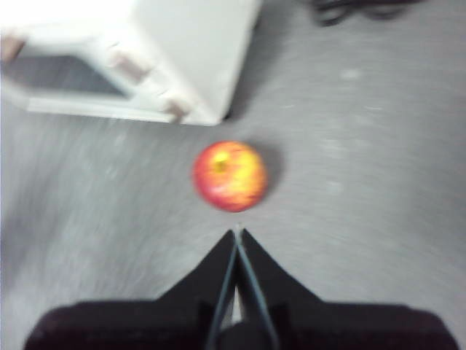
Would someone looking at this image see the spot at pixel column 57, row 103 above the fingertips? yes
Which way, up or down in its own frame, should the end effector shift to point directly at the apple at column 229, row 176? down
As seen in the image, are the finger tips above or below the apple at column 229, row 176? below
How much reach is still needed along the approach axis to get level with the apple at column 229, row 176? 18.8 cm
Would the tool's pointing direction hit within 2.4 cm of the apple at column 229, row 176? no
